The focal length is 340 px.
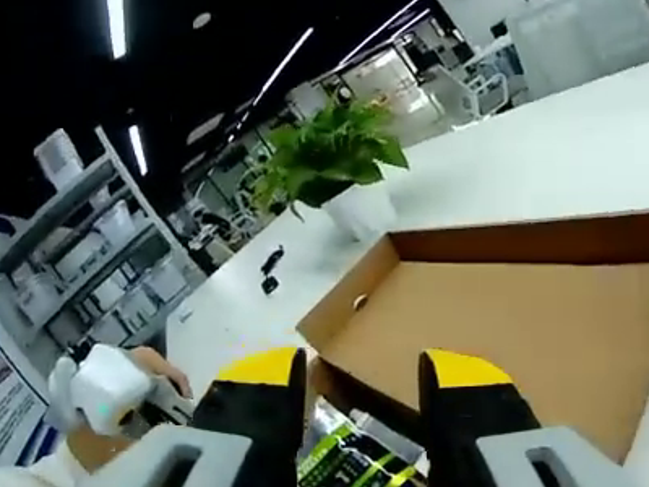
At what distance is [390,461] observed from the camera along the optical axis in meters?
0.209

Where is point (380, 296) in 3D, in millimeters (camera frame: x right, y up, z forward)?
(60, -58, 365)

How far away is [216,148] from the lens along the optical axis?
500.6 cm

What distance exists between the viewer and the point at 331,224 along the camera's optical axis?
108.5 cm

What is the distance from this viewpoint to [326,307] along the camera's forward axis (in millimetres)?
359

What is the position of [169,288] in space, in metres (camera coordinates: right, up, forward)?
(-1.102, -0.343, 2.252)

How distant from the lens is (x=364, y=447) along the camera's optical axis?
0.234 meters

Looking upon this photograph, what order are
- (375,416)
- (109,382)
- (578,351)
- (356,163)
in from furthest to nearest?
(356,163), (375,416), (109,382), (578,351)

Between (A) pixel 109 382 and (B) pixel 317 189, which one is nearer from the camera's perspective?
(A) pixel 109 382

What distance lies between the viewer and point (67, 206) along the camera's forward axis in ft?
6.627

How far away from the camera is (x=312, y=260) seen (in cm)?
92.4

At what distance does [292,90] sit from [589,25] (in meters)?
4.838

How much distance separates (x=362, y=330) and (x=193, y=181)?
208.97 inches

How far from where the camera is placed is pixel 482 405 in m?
0.076

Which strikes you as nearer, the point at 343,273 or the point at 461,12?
the point at 343,273

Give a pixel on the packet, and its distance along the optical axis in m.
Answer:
(348, 476), 0.214 m

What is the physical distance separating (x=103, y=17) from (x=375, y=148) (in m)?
2.368
